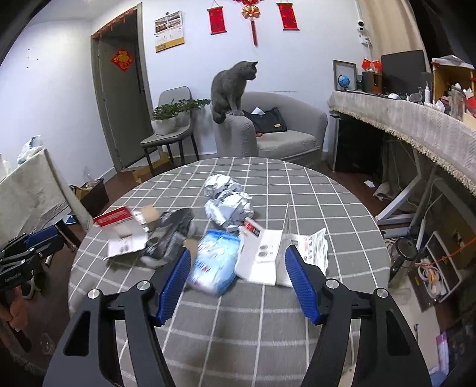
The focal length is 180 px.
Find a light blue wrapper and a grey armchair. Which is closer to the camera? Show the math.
Light blue wrapper: pixel (216, 260), depth ≈ 17.4 cm
Grey armchair: pixel (291, 134), depth ≈ 117.3 cm
Comparison: 17.4 < 117.3
Closer to the camera: light blue wrapper
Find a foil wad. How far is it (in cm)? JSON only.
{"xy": [228, 201], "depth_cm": 22.7}
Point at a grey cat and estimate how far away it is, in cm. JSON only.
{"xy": [232, 89], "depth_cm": 79.8}
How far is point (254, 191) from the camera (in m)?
0.314
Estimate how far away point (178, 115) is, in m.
1.387
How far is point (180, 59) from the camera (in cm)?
127.2
